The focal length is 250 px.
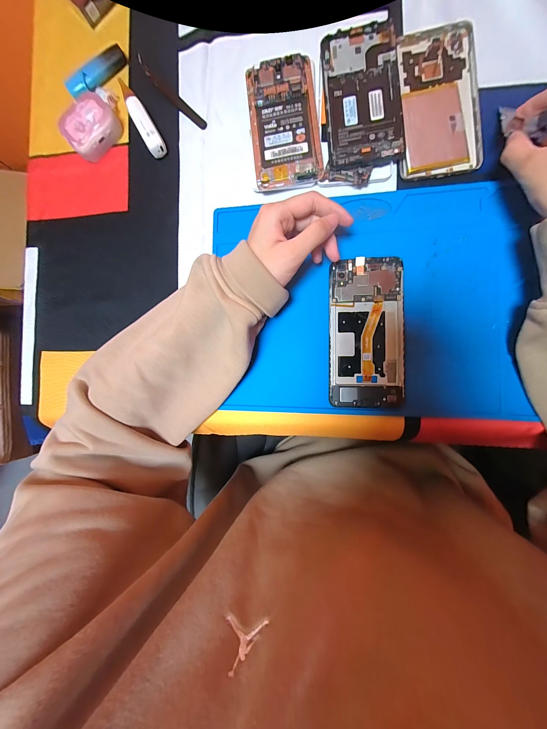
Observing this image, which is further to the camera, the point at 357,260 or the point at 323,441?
the point at 323,441

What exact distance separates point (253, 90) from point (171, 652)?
490 mm

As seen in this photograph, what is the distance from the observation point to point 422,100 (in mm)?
261

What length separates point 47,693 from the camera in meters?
0.117

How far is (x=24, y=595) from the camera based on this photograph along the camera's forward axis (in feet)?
0.503

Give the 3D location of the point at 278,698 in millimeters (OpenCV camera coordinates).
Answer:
(3, 184, 135)

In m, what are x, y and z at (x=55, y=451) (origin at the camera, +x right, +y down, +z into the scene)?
(-0.201, 0.081, 0.231)

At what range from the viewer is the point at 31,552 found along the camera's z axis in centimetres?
17.4

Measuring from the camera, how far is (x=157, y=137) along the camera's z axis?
0.296m

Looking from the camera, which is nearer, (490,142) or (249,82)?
(490,142)

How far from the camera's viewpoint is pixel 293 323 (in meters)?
0.270

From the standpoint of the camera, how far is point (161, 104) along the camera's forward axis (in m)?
0.308

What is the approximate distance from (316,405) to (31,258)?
1.354ft

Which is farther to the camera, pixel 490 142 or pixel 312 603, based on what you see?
pixel 490 142

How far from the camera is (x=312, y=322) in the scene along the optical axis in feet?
0.876

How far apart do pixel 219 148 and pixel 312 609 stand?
1.504ft

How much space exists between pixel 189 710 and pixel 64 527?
0.461 feet

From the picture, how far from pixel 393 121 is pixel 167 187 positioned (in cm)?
25.3

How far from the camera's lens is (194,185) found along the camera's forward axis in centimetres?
30.3

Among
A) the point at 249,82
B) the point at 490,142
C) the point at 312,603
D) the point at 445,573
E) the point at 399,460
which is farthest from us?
the point at 399,460

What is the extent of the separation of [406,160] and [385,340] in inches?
7.15

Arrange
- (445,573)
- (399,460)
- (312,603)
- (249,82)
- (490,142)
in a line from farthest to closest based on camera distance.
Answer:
(399,460), (249,82), (490,142), (445,573), (312,603)

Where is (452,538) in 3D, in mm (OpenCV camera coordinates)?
(188, 183, 263)
